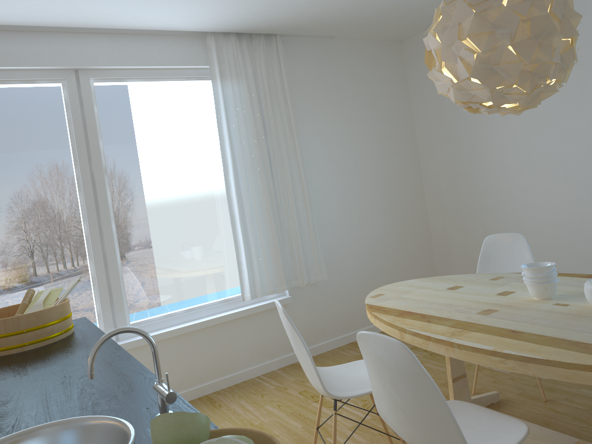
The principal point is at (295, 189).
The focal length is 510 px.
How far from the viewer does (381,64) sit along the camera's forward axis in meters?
4.95

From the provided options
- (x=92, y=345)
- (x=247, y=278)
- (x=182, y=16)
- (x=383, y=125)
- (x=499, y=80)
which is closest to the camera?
(x=92, y=345)

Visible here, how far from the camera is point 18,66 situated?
333 centimetres

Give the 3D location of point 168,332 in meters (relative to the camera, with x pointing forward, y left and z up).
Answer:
(3.64, 0.91, -1.01)

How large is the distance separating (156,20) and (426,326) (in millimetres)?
2678

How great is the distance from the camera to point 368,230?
4.70 meters

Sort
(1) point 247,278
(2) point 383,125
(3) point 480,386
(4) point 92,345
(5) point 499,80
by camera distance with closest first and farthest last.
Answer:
(4) point 92,345 < (5) point 499,80 < (3) point 480,386 < (1) point 247,278 < (2) point 383,125

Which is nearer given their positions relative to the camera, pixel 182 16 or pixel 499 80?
pixel 499 80

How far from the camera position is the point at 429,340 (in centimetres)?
210

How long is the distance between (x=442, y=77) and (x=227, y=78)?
7.18 ft

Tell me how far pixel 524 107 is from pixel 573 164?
1.93m

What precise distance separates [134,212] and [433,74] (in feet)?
7.87

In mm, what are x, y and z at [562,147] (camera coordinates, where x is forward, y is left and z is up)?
(3850, -2003, 320)

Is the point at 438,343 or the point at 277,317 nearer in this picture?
the point at 438,343

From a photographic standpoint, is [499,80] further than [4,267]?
No

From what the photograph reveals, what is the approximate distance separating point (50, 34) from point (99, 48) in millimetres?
317

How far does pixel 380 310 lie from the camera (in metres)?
2.61

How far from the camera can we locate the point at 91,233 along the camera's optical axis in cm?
353

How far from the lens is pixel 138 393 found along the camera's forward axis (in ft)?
4.27

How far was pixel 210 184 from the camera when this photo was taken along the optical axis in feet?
13.3

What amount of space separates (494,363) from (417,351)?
90.0 inches

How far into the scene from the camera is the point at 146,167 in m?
3.80

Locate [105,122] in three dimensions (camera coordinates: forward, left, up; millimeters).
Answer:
(3668, 1366, 479)
